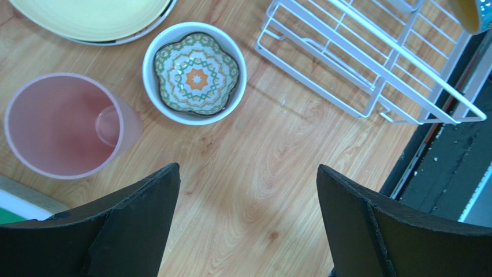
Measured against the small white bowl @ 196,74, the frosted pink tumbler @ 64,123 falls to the left in the image.
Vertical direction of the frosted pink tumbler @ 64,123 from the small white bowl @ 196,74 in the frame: down
